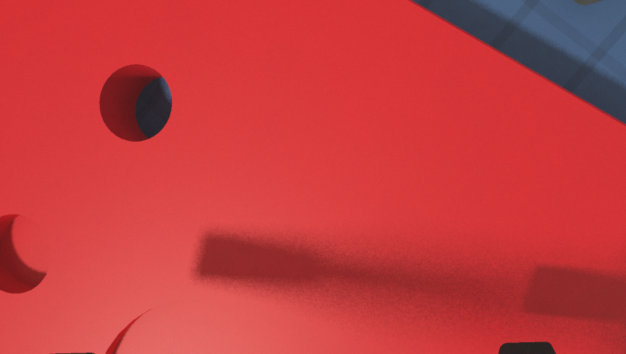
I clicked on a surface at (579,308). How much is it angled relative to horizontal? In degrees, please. 0
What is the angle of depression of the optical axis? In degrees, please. 81
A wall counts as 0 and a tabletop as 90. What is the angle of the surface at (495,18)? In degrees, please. 90
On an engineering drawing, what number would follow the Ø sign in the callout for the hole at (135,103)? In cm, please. 1.7
